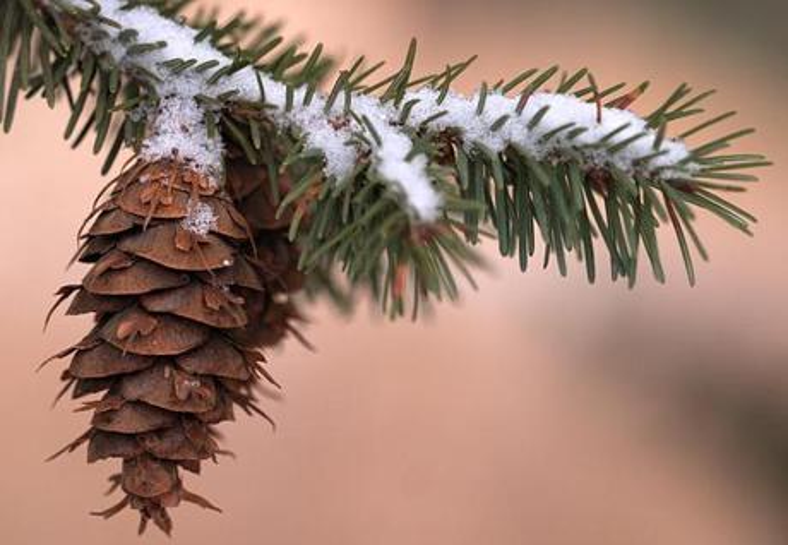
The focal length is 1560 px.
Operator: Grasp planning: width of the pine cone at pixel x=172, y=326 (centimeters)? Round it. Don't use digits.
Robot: Four centimetres.
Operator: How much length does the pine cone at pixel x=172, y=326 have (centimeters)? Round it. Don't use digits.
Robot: Seven centimetres.
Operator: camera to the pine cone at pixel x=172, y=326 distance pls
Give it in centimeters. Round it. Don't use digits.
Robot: Thirty centimetres.
